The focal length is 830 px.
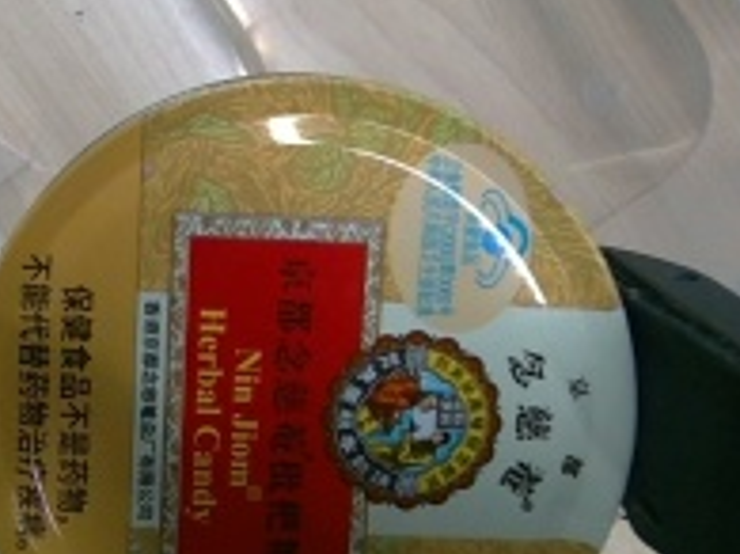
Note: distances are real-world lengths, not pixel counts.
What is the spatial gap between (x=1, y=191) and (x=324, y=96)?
141mm

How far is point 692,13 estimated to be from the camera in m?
0.228

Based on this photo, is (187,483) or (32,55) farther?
(32,55)

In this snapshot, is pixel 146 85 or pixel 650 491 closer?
pixel 650 491

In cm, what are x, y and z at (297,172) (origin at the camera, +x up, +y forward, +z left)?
(1.0, 7.7, 0.7)

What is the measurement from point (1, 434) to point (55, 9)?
0.490 feet

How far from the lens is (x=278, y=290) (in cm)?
7.8

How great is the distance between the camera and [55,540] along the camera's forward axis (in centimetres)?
7.7

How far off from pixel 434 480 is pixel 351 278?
0.069 feet

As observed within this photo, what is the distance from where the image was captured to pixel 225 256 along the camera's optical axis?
0.252ft

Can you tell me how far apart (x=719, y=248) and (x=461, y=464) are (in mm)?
169

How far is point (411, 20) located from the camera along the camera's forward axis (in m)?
0.212

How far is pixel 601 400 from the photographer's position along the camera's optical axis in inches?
3.37

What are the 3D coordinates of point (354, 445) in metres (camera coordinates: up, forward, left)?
(-0.016, 0.081, 0.002)

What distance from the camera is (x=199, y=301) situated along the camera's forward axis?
0.077 m

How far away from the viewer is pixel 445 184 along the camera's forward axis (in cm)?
8.0

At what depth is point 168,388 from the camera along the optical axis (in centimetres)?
7.7

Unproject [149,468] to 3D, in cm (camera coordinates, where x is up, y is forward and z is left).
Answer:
(-1.8, 7.8, 2.1)

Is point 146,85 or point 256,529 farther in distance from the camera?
point 146,85

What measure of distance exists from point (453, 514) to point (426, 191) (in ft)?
0.102

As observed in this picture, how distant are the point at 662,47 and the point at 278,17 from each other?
3.90 inches
